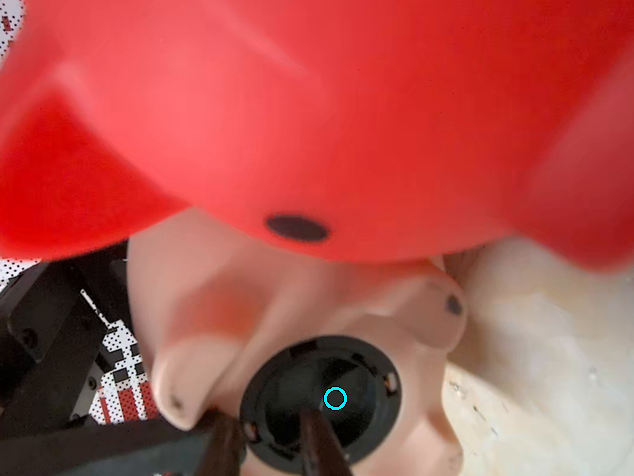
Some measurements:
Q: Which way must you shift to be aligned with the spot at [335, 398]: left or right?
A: Right
